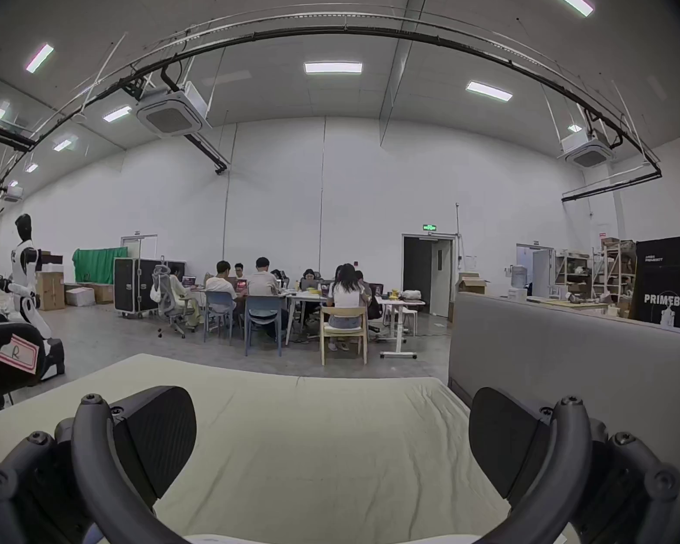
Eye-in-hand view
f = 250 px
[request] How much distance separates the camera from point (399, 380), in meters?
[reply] Looks like 1.314 m.
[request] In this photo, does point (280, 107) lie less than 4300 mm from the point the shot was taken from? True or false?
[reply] false
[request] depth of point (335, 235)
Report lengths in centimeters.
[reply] 611.0 cm from the camera.
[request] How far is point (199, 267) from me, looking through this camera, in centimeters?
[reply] Looks like 605.5 cm.
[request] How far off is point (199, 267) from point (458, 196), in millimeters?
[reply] About 7376 mm, straight-line.
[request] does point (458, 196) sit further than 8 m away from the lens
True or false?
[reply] false
